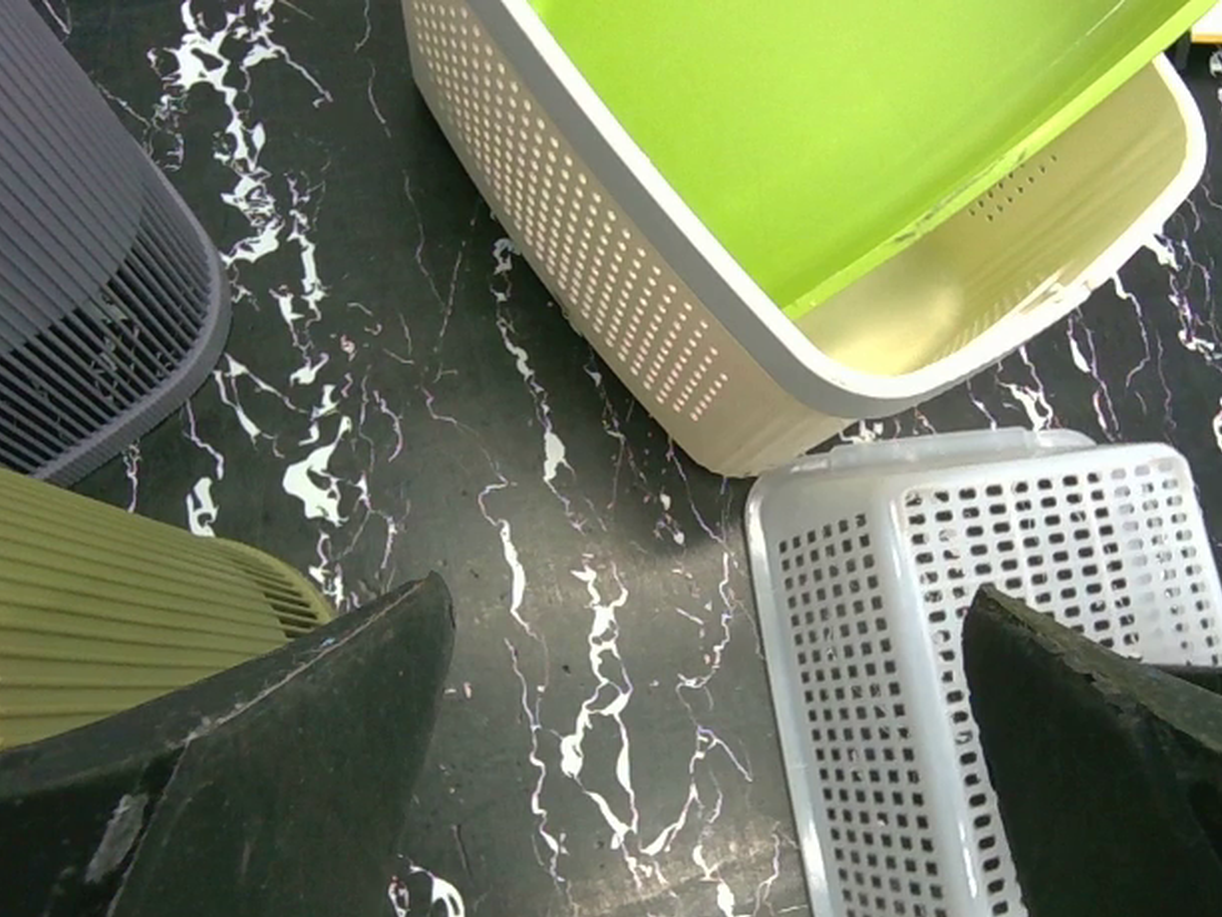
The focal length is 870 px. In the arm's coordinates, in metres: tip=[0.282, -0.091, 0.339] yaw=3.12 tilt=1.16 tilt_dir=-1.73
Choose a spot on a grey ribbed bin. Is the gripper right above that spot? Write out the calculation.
Grey ribbed bin: pixel (56, 298)
Going straight down, the gripper lands at: (529, 679)
Offset right in the picture ≈ -0.198 m
Offset up in the picture ≈ 0.135 m
Picture right, in the arm's axes = (cos(yaw), sin(yaw)) = (cos(3.12), sin(3.12)) = (-1.000, 0.022)
Picture up, in the arm's axes = (-sin(yaw), cos(yaw)) = (-0.022, -1.000)
Move = offset right · picture right + offset up · picture up = -0.198 · (-1.000, 0.022) + 0.135 · (-0.022, -1.000) = (0.195, -0.139) m
New position = tip + move = (0.282, -0.091) + (0.195, -0.139) = (0.477, -0.230) m
Length of the move = √(0.195² + (-0.139)²) = 0.239 m
Lined up (within 0.02 m)? 0.239 ≥ 0.02, so no
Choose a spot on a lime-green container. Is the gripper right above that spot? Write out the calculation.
Lime-green container: pixel (832, 118)
Going straight down, the gripper lands at: (529, 679)
Offset right in the picture ≈ 0.131 m
Offset up in the picture ≈ 0.289 m
Picture right, in the arm's axes = (cos(yaw), sin(yaw)) = (cos(3.12), sin(3.12)) = (-1.000, 0.022)
Picture up, in the arm's axes = (-sin(yaw), cos(yaw)) = (-0.022, -1.000)
Move = offset right · picture right + offset up · picture up = 0.131 · (-1.000, 0.022) + 0.289 · (-0.022, -1.000) = (-0.137, -0.286) m
New position = tip + move = (0.282, -0.091) + (-0.137, -0.286) = (0.145, -0.377) m
Length of the move = √((-0.137)² + (-0.286)²) = 0.317 m
Lined up (within 0.02 m)? 0.317 ≥ 0.02, so no
